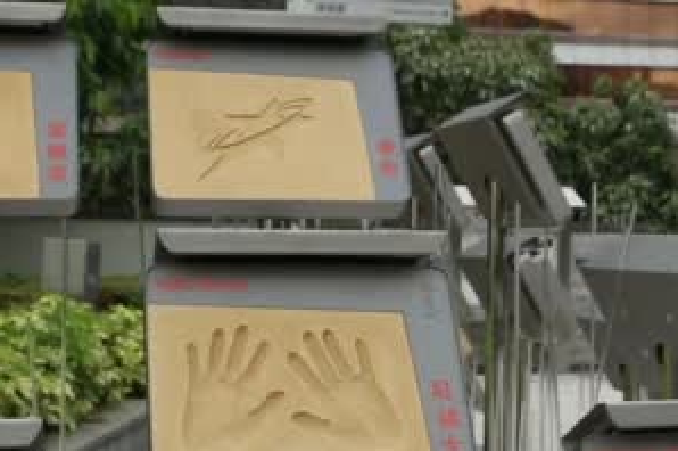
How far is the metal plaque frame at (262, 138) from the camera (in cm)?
122.2
